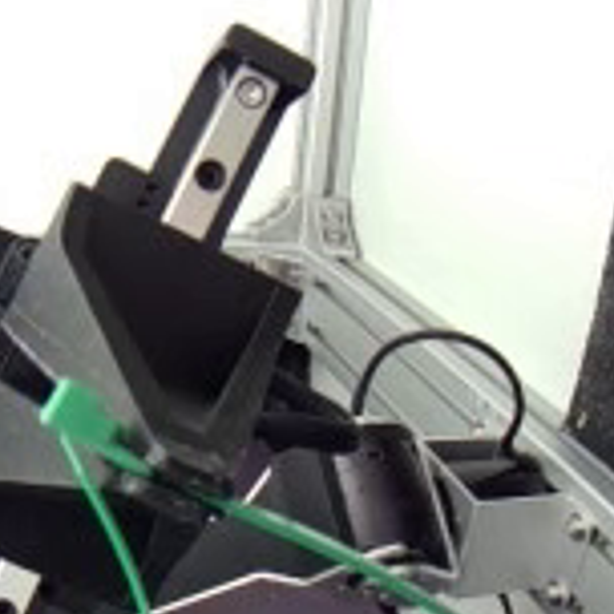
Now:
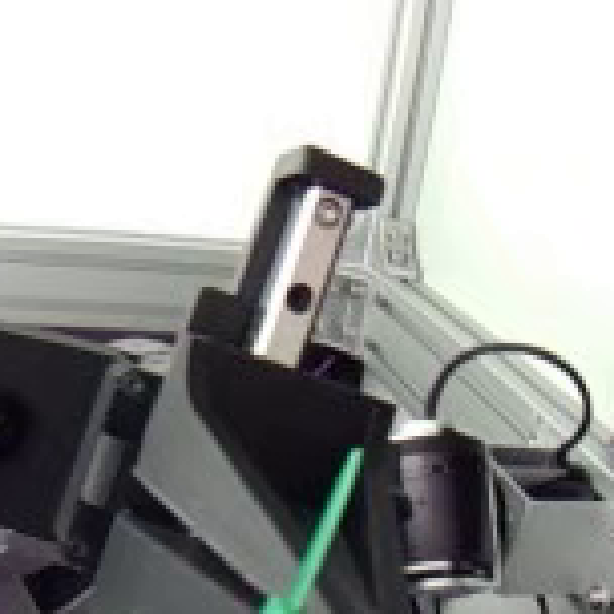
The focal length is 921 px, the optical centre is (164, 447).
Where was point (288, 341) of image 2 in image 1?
moved
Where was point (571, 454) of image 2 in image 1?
[517, 441]
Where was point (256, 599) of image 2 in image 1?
moved
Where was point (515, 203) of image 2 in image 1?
[449, 177]
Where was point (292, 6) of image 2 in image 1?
out of view
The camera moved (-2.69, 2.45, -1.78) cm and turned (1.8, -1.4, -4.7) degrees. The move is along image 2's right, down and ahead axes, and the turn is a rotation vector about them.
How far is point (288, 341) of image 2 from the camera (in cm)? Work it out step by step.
Same point in image 1: it moved, so can't triangulate
Depth by eye ≈ 19.6 cm
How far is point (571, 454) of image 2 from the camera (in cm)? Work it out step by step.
Same point in image 1: (517, 441)
Lens distortion: too large to triangulate
Depth by eye ≈ 47.4 cm
